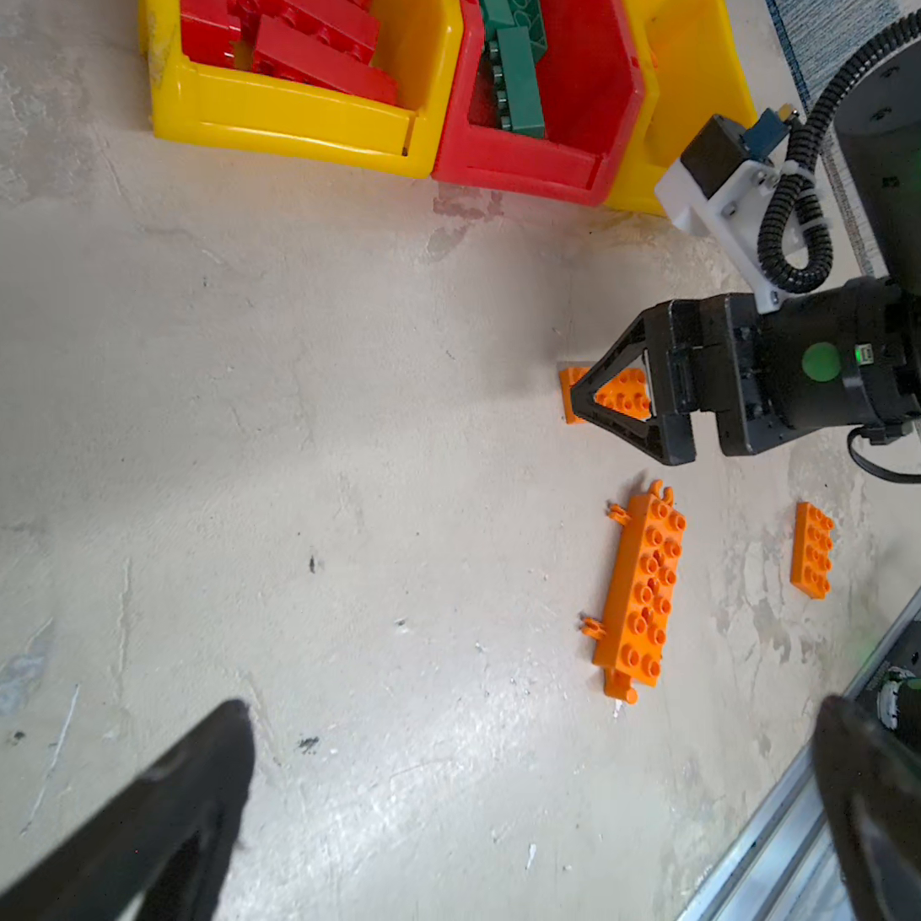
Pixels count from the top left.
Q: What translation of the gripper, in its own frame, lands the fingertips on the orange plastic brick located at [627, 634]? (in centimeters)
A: The fingertips will meet the orange plastic brick located at [627, 634] after a gripper-frame move of 5.5 centimeters to the right, 15.9 centimeters down and 16.0 centimeters forward.
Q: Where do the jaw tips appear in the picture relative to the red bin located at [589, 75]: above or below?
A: The jaw tips appear below the red bin located at [589, 75] in the picture.
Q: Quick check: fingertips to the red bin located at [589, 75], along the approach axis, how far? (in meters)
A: The approach-axis offset between the TCP and the red bin located at [589, 75] is 0.332 meters.
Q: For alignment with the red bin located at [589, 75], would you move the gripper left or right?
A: Relative to the end effector, the red bin located at [589, 75] falls on the right.
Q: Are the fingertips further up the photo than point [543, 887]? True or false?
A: True.
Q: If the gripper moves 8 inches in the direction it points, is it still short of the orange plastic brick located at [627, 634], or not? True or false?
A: False.
